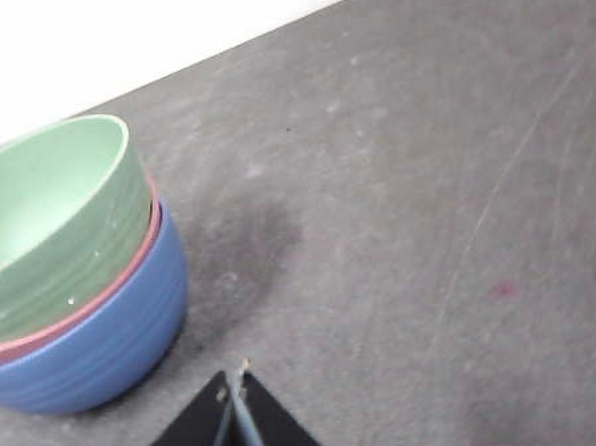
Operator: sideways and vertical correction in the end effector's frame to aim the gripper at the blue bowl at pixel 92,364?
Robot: Left: 6.8 centimeters, then down: 7.3 centimeters.
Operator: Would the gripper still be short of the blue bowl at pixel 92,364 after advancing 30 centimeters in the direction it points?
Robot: Nope.
